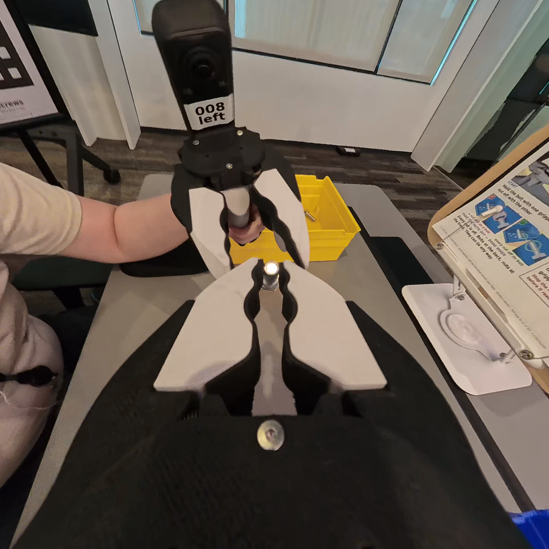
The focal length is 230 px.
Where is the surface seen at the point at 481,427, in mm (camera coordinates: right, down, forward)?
(320, 236, 355)

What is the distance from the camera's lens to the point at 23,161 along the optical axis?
69.79 inches

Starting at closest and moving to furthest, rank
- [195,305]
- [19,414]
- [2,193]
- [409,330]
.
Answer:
[195,305]
[2,193]
[19,414]
[409,330]

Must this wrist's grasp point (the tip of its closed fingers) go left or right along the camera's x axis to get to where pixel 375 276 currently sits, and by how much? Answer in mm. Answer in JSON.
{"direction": "right", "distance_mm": 233}

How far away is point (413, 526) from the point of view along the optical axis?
0.127 ft

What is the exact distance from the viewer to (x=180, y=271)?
448 millimetres

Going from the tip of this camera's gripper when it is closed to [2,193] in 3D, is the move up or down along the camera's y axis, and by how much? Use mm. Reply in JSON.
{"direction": "up", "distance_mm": 90}

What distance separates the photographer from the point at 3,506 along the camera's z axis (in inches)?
12.41

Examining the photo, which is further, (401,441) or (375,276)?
(375,276)

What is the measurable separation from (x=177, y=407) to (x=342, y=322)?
0.059m

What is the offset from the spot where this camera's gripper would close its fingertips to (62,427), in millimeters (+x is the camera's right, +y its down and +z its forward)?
(-261, 195, 139)

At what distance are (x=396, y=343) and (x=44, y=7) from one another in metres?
1.532

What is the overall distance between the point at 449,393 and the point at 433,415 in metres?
0.440

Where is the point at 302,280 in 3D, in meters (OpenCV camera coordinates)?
(0.013, 0.003, 0.109)

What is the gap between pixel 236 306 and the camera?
3.66 inches

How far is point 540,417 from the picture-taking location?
0.379 m

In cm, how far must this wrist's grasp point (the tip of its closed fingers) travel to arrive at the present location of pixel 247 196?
10.1

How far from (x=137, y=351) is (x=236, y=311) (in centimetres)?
3.5

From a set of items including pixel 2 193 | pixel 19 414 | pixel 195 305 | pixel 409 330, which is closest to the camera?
pixel 195 305

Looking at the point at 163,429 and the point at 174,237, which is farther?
the point at 174,237

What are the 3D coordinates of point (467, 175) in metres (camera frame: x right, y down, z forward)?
(2.541, -1.305, 3.034)

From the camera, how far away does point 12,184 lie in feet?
0.925

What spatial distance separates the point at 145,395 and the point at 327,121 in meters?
3.255

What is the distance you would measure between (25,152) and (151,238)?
2.511 metres

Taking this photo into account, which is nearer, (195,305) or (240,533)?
(240,533)

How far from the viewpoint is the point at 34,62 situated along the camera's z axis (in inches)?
23.38

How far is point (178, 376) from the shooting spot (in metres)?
0.066
